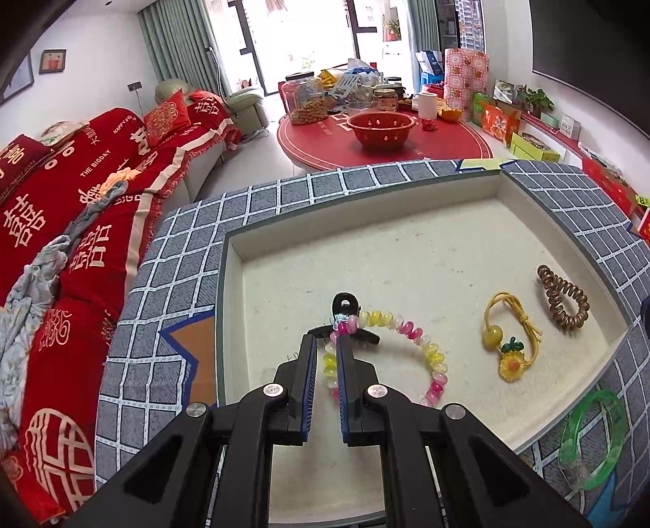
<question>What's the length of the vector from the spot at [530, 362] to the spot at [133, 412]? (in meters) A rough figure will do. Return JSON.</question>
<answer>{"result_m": 0.30}</answer>
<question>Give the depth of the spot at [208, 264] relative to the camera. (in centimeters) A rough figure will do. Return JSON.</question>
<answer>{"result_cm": 23}</answer>
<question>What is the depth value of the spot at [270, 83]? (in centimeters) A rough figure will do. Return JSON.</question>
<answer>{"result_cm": 328}</answer>
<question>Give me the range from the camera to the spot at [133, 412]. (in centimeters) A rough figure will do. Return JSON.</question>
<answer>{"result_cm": 14}</answer>
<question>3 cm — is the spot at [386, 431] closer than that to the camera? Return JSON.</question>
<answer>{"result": false}</answer>
